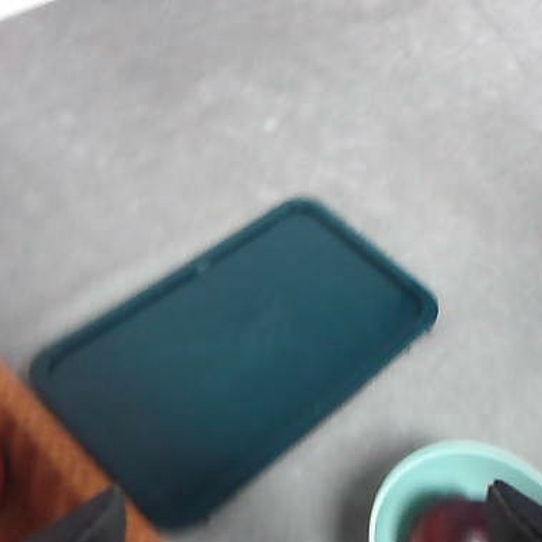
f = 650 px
I need the basket at (55, 476) at the tray at (233, 352). Do I move it left or right in the picture?
Answer: right
Suppose the gripper extends 8 centimetres forward. Do the fingertips end up beyond the point level with the basket at (55, 476)?
Answer: no
Considering only the image's vertical axis, to reach the tray at (233, 352), which way does the basket at (55, 476) need to move?
Answer: up
Can you tell me whether moving the gripper 20 centimetres forward would bring its fingertips beyond the tray at (233, 352)?
Answer: no
